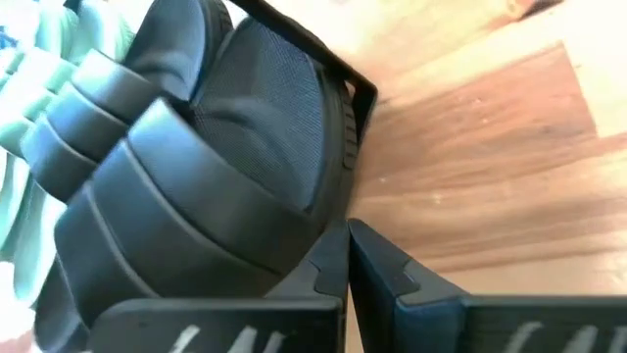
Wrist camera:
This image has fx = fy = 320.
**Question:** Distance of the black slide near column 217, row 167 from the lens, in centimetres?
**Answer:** It's about 10.6 centimetres away.

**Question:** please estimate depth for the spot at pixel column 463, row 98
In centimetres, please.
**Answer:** 11.7 centimetres, roughly.

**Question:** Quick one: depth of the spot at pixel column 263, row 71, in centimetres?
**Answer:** Approximately 15.0 centimetres.

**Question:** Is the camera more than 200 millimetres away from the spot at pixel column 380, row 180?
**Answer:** No.

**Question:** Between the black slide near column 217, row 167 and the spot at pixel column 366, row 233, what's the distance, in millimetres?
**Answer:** Around 54 millimetres, point to point.

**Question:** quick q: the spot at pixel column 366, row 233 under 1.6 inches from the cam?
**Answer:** No.

